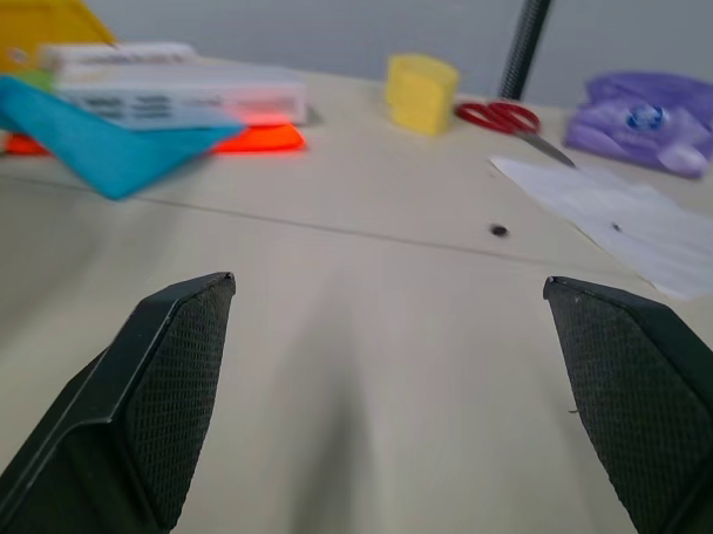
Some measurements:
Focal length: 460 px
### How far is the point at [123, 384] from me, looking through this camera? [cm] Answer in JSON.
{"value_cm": 5.9}

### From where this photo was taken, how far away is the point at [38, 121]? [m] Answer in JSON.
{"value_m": 0.278}

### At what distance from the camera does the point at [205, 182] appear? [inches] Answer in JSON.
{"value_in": 11.6}

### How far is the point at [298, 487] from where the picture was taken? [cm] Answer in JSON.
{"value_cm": 13.2}

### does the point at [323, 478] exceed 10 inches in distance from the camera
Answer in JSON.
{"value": false}

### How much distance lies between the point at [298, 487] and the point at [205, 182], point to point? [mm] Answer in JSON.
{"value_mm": 216}

